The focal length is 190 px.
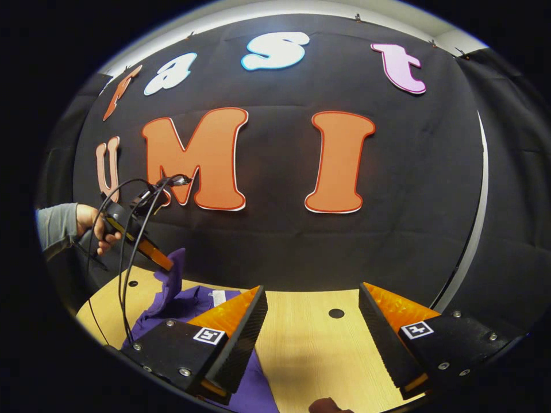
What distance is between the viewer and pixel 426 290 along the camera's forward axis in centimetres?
53.6

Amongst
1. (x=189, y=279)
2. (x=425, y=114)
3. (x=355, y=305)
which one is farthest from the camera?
(x=189, y=279)

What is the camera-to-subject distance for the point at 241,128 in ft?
1.32

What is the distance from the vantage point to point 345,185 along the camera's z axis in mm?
443

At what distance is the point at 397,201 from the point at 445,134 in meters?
0.32

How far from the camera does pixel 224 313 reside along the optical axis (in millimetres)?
98

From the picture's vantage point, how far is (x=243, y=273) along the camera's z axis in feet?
1.97

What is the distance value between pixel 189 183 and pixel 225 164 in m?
0.12

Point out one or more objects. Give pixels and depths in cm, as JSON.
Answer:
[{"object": "desk", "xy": [304, 344], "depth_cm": 35.5}]

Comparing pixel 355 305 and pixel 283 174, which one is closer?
pixel 283 174

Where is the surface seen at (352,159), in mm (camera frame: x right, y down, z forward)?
(188, -135, 417)

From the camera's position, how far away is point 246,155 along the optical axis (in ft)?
1.41

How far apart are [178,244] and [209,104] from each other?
0.50m

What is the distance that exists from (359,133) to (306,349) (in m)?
0.66

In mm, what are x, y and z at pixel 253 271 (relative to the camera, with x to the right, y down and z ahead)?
(-83, 249, 591)

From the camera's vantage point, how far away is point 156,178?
458mm

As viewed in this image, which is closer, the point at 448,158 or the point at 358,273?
the point at 448,158

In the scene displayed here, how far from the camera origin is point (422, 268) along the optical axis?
1.653 ft
